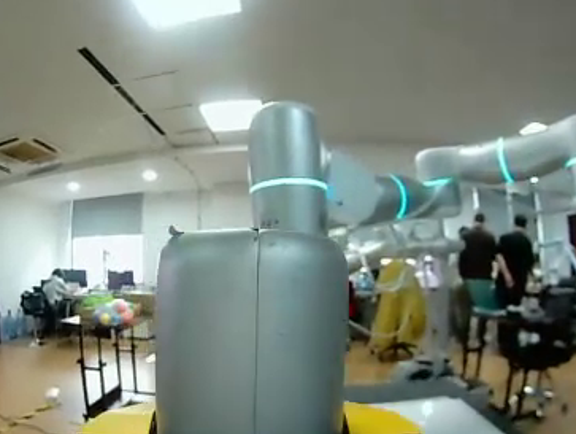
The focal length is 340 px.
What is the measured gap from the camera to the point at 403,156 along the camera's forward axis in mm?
4308

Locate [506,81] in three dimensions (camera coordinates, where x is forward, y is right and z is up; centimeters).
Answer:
(246.8, 204.6, 131.8)

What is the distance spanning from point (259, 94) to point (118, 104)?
132.3cm

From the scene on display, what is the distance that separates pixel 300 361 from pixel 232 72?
2.830 metres

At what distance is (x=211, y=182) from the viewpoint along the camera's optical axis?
5.111 meters

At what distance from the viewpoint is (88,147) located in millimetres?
3549

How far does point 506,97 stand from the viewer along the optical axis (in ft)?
8.986

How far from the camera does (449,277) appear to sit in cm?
200.6

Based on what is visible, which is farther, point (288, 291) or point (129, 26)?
point (129, 26)

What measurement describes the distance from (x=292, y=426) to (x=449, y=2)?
8.041 feet

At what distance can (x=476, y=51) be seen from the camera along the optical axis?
7.057 feet

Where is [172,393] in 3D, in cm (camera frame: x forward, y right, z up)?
(6.8, -2.7, -4.1)

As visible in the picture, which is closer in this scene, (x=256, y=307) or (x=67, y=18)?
(x=256, y=307)

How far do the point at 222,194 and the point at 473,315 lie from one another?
13.033ft

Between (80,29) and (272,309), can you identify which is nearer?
(272,309)

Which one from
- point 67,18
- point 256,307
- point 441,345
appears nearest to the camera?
point 256,307

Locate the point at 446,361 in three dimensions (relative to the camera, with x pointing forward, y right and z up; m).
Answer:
(1.950, 1.104, -0.934)

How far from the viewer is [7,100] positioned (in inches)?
83.16

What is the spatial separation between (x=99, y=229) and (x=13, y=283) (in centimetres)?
170.6

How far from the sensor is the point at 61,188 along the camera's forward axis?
439.8cm

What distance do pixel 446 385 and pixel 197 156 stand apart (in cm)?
400.4

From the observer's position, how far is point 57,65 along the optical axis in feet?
6.397

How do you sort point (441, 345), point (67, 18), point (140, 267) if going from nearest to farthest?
point (67, 18)
point (441, 345)
point (140, 267)
